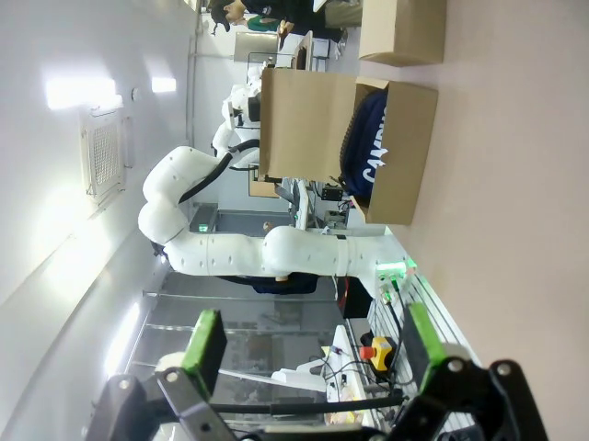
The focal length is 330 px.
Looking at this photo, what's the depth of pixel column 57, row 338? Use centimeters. approx. 194.8 centimeters
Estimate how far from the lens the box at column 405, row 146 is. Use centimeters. approx. 49.4 centimeters
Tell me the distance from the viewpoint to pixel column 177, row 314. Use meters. approx. 3.879 meters
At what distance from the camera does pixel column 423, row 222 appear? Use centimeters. approx. 51.2 centimeters
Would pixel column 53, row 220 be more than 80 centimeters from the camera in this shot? yes
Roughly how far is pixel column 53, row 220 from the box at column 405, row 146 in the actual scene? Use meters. approx. 2.324 meters
